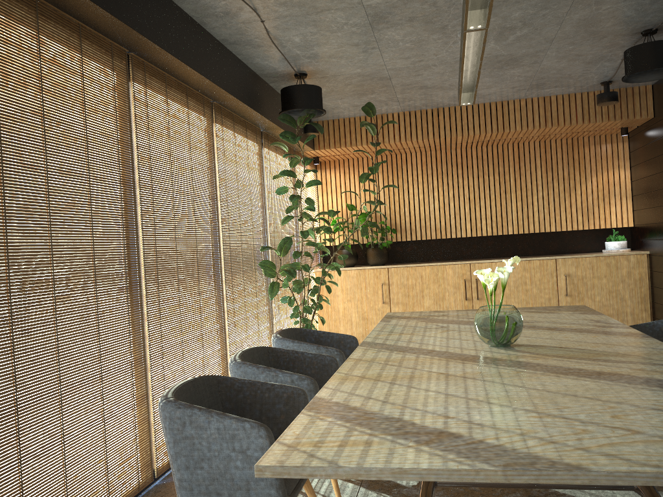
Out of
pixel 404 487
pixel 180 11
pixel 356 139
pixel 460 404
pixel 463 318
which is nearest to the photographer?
pixel 460 404

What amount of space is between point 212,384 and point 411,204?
21.9 ft

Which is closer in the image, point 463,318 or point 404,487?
point 404,487

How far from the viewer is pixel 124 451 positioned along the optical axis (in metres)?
3.72

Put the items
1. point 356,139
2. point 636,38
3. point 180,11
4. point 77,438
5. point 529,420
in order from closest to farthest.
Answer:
point 529,420 → point 77,438 → point 180,11 → point 636,38 → point 356,139

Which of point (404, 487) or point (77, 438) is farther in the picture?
point (404, 487)

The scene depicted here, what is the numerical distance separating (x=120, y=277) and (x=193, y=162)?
157 centimetres

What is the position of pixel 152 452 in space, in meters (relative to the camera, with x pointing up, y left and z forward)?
(-1.45, 1.27, 4.09)

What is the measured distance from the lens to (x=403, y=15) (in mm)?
4781

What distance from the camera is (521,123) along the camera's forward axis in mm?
8012

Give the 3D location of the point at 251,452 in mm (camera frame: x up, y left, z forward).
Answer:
(-914, 358, 2569)

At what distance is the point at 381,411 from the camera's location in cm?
229

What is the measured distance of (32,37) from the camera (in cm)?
311

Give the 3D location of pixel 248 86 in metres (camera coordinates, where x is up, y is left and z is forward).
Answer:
(1.64, 0.84, 5.80)

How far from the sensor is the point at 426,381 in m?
2.75

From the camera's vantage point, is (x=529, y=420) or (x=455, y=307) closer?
(x=529, y=420)

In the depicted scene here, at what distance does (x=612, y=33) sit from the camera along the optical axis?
5.53 m

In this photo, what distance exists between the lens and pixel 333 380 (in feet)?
9.44

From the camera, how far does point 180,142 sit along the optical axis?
4780 mm

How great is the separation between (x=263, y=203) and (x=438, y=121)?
11.2 feet

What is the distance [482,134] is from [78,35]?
5.85 metres

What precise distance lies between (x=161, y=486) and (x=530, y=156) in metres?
7.29

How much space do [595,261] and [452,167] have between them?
8.45 ft
